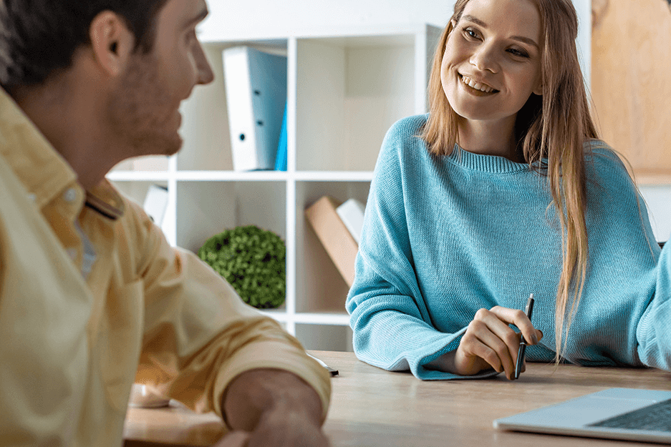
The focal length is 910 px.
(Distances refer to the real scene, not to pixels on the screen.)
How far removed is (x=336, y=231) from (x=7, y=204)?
78.0 inches

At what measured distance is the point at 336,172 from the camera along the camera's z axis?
2817mm

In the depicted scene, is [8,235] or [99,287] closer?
[8,235]

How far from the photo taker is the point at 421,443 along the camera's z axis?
3.06 feet

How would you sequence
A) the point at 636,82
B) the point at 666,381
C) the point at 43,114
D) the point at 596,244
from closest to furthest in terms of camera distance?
the point at 43,114 → the point at 666,381 → the point at 596,244 → the point at 636,82

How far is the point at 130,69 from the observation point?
2.91 feet

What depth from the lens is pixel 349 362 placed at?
147cm

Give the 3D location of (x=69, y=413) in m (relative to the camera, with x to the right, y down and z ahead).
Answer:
(-0.23, 0.17, 0.81)

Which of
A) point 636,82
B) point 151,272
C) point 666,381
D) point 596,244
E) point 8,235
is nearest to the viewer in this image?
point 8,235

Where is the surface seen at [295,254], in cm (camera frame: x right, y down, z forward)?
(-12, 9, 272)

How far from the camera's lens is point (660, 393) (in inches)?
45.9

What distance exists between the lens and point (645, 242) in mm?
1574

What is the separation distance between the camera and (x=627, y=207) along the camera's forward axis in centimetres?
160

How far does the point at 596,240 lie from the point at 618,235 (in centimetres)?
4

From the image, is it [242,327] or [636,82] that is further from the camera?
[636,82]

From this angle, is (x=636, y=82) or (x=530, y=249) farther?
(x=636, y=82)

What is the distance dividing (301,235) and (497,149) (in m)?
1.13

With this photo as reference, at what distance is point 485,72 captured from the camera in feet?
5.18

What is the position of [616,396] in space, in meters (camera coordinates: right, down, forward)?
(0.36, 0.22, 1.14)

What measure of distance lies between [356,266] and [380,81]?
4.30ft

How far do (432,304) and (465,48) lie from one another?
47 cm

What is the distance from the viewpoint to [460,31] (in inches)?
64.7

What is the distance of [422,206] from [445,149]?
12 centimetres
